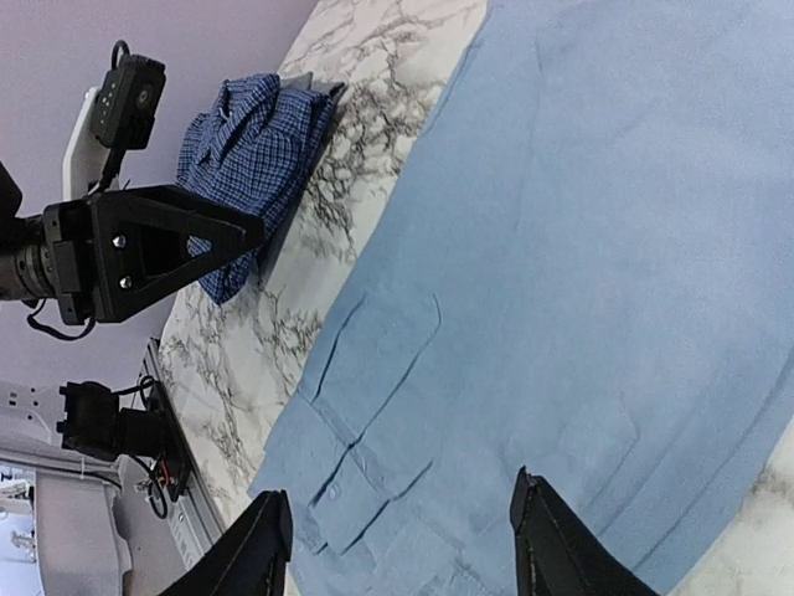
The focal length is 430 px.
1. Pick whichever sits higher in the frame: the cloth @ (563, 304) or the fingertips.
The cloth @ (563, 304).
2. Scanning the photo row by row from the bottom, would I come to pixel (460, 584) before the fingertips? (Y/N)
Y.
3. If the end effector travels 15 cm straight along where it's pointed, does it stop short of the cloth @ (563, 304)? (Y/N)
N.
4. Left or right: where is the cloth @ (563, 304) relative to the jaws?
Right.
